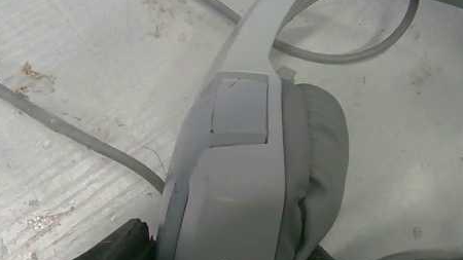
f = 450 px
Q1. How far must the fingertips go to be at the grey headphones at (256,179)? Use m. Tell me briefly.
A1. Estimated at 0.047 meters.

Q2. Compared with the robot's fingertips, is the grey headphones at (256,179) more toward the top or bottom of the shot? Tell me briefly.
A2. The grey headphones at (256,179) is nearer the top of the shot than the robot's fingertips.

